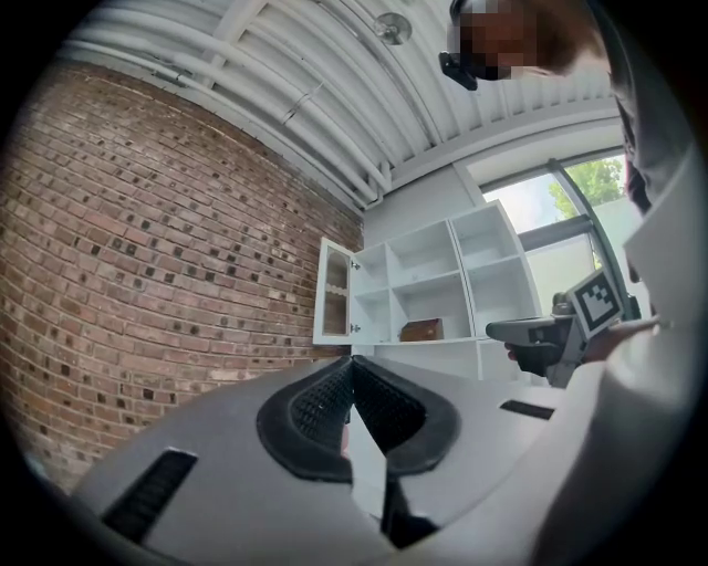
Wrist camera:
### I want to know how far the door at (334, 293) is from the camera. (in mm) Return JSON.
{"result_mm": 997}

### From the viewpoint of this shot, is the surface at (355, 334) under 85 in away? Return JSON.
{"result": true}

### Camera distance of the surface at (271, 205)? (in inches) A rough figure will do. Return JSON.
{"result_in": 36}

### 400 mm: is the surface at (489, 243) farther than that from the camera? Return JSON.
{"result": true}

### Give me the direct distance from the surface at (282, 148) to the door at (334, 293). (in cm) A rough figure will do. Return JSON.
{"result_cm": 116}

